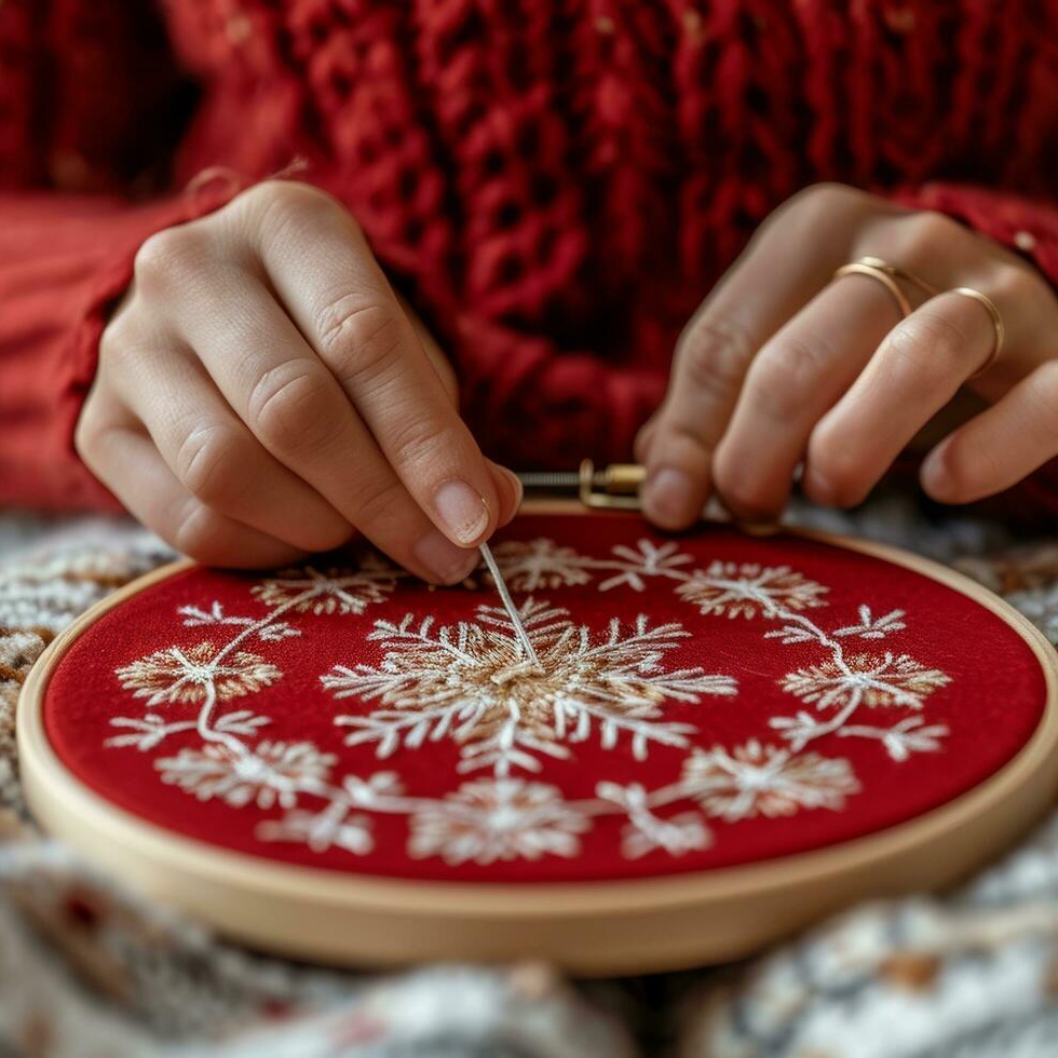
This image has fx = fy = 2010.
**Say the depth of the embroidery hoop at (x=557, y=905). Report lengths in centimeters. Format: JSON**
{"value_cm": 32.5}

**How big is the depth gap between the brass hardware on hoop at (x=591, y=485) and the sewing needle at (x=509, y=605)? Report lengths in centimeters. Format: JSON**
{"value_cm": 6.8}

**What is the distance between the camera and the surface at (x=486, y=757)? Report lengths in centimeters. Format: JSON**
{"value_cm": 36.4}

